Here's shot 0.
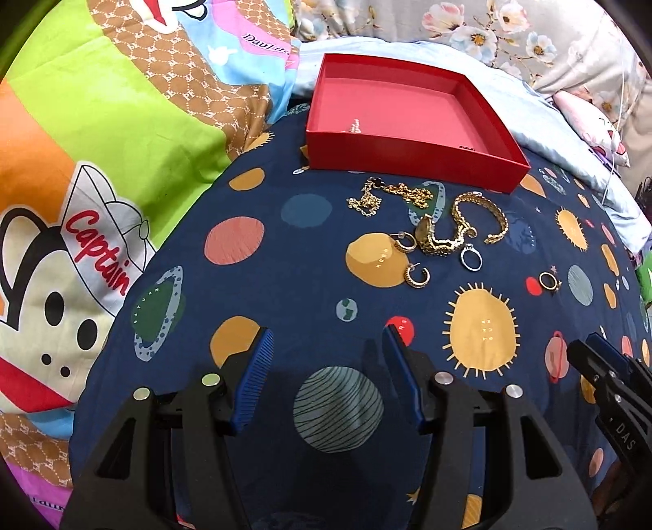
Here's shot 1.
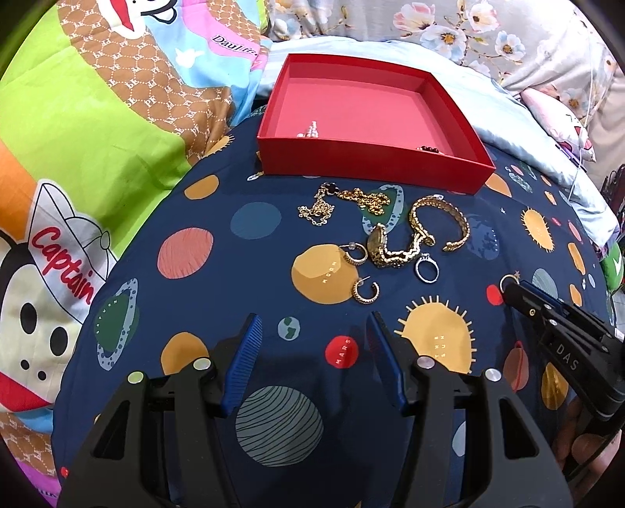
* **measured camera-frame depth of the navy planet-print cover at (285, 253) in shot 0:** 6.8 in
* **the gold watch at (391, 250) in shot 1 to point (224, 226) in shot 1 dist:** 5.2 in
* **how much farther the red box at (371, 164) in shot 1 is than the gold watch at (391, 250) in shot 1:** 1.1 in
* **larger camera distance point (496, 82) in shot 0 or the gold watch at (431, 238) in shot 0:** point (496, 82) in shot 0
